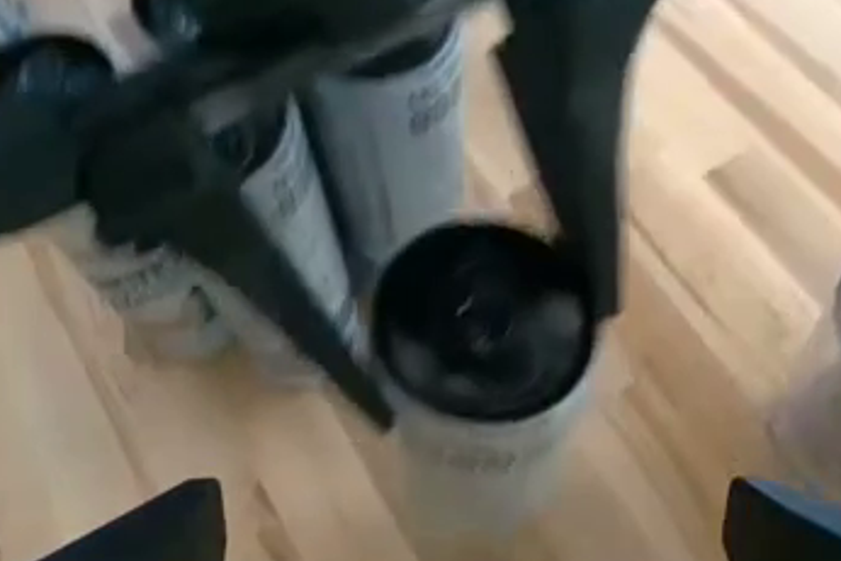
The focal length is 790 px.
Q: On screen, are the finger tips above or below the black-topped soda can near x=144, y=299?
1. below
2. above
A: 1
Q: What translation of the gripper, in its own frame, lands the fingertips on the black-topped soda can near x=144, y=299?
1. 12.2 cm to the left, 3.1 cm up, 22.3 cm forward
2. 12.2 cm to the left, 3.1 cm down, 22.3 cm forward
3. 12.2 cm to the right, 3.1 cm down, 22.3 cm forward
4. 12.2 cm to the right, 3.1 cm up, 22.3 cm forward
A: 2
